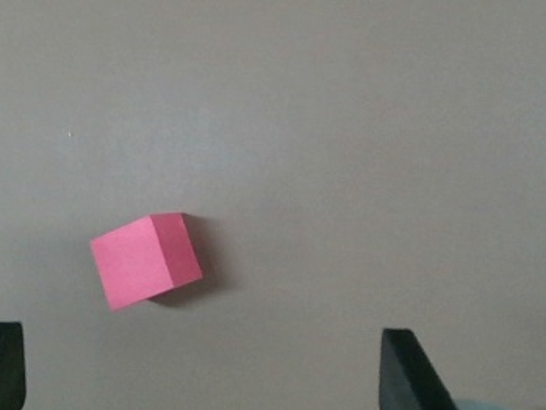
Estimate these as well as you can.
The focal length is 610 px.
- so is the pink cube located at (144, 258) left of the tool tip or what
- Yes.
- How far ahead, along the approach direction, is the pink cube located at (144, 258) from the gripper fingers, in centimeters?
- About 30.2 cm along the axis.
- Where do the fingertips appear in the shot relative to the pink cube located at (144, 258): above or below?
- The fingertips appear below the pink cube located at (144, 258) in the shot.
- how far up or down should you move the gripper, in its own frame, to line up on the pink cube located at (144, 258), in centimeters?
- It's 6.3 cm down in the gripper's frame.
